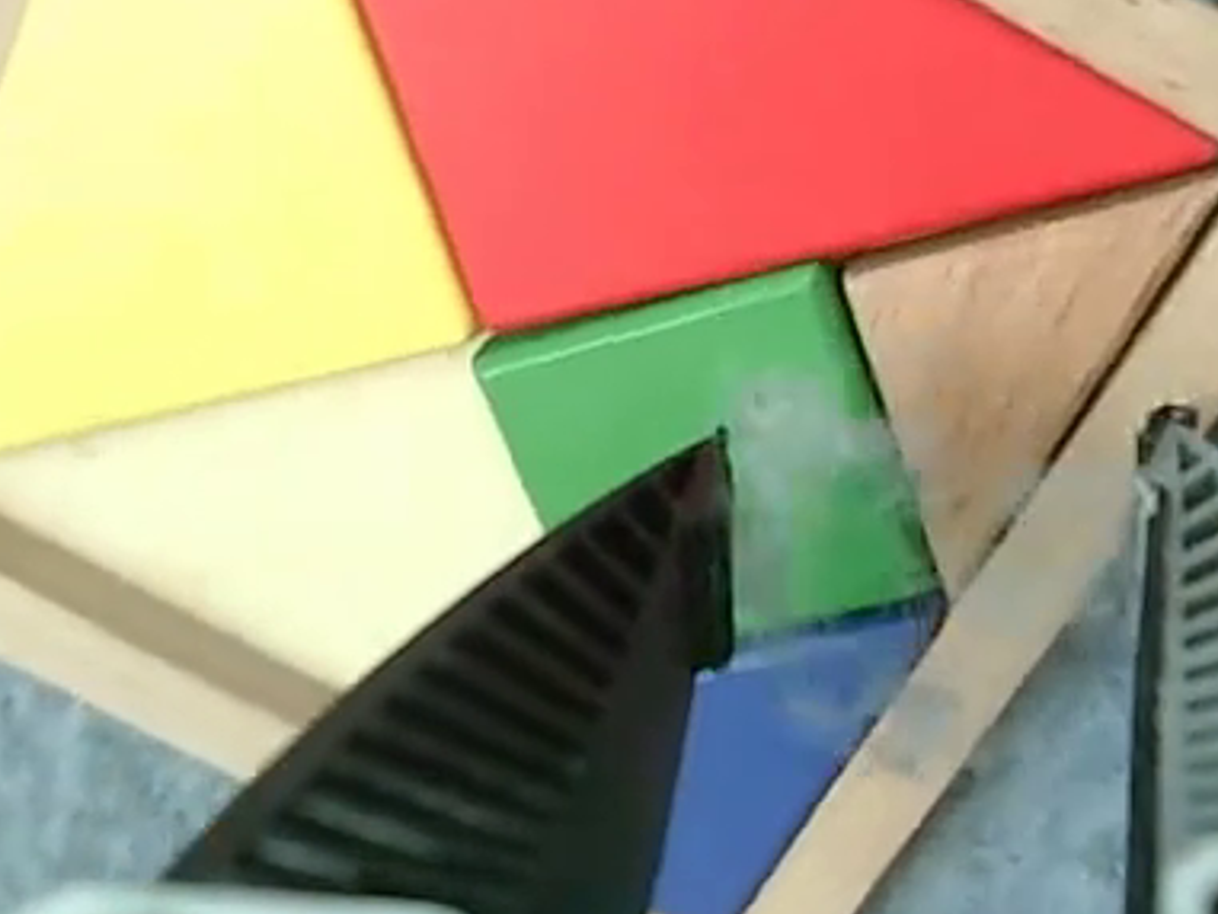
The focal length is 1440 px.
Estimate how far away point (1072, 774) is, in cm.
15.6
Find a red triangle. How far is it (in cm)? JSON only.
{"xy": [666, 81], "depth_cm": 12.6}
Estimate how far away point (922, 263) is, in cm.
12.9
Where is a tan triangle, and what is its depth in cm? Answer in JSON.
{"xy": [992, 327], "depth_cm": 13.0}
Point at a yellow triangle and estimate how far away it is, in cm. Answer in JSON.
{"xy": [196, 225], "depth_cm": 13.6}
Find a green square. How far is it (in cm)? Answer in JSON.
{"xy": [749, 359], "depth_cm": 13.3}
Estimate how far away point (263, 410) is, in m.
0.15
